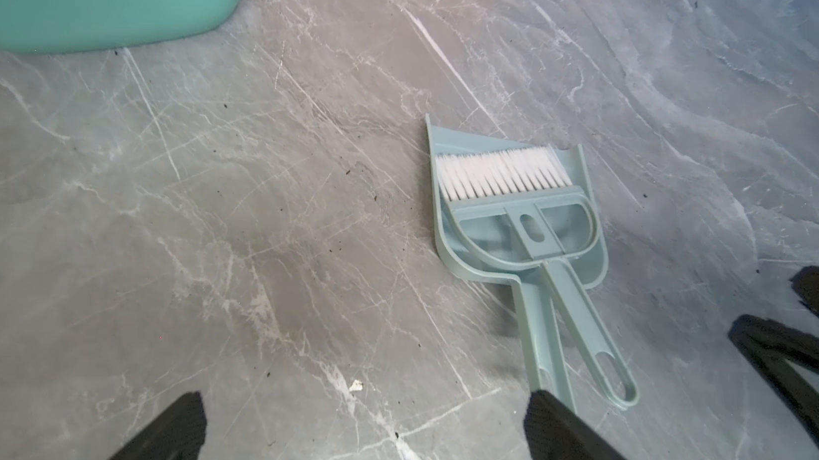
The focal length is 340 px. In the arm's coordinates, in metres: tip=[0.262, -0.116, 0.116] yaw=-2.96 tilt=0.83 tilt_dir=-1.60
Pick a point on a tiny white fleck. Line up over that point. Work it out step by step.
Tiny white fleck: at (354, 384)
Spot straight below the gripper: (322, 379)
Offset right in the image ≈ 0.018 m
Offset up in the image ≈ -0.003 m
Image right, in the arm's axes = (cos(yaw), sin(yaw)) = (cos(-2.96), sin(-2.96)) = (-0.984, -0.181)
Image up, in the arm's axes = (-sin(yaw), cos(yaw)) = (0.181, -0.984)
Move = offset right × image right + offset up × image up = 0.018 × (-0.984, -0.181) + (-0.003) × (0.181, -0.984) = (-0.018, 0.000) m
Target = tip + move = (0.262, -0.116) + (-0.018, 0.000) = (0.244, -0.116) m
Length of the move = √((-0.018)² + 0.000²) = 0.018 m
Already lined up (within 0.02 m)? 0.018 < 0.02, so yes
